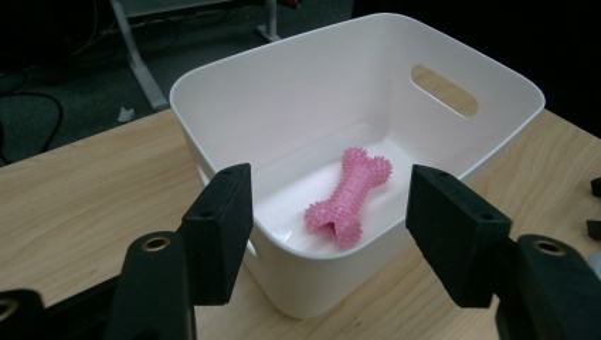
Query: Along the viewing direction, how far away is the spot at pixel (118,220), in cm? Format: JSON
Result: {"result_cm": 30.6}
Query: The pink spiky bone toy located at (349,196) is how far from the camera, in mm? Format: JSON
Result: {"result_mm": 308}
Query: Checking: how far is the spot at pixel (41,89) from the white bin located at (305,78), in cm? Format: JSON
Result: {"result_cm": 168.2}
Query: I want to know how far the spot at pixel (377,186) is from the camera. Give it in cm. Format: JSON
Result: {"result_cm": 35.0}
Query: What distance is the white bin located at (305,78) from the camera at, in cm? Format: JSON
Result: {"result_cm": 31.0}
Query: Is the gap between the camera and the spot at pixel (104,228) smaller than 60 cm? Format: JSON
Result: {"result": true}
